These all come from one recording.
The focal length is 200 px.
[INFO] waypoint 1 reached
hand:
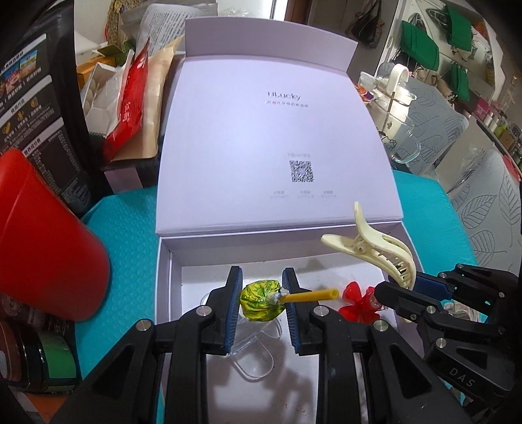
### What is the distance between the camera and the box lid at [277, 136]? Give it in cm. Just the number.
15.7

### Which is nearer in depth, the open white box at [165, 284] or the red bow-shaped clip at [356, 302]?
open white box

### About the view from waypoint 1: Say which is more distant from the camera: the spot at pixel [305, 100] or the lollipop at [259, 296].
spot at pixel [305, 100]

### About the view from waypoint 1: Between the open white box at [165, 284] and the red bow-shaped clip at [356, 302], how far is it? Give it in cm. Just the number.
16.7

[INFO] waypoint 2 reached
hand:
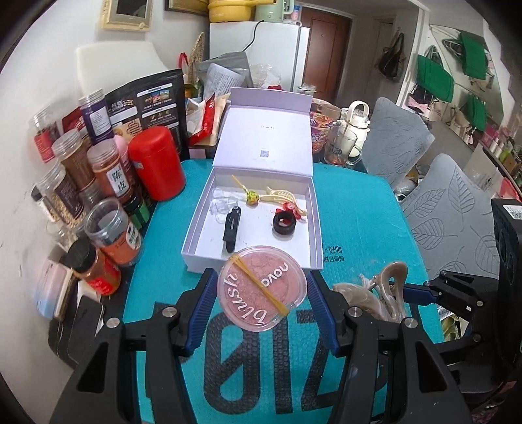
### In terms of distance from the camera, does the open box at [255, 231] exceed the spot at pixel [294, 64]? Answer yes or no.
No

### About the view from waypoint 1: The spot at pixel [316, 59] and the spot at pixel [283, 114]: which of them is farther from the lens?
spot at pixel [316, 59]

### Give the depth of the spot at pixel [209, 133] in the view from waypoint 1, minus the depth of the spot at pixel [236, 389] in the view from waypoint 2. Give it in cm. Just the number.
-6.2

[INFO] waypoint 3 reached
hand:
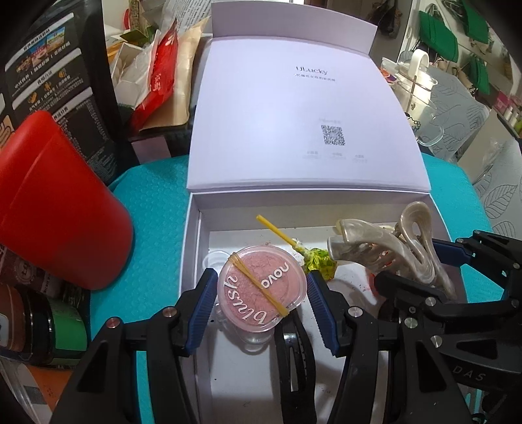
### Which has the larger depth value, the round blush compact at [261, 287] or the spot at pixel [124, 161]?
spot at pixel [124, 161]

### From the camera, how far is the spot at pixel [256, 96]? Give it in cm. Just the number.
14.7

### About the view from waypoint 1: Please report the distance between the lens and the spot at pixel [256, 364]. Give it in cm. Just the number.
13.4

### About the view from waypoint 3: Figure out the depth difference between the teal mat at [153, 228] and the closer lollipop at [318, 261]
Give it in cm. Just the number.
3.5

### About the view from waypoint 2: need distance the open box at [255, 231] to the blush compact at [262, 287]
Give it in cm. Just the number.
27.9

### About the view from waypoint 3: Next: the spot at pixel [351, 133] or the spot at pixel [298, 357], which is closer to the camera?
spot at pixel [298, 357]

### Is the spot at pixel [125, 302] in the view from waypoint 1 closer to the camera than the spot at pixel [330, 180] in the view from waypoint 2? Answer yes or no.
Yes

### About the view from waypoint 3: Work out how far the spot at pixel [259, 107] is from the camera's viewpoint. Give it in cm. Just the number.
14.5

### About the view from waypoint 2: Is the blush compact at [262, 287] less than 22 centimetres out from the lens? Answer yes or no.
Yes

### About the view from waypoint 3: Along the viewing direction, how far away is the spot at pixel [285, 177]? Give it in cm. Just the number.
13.5

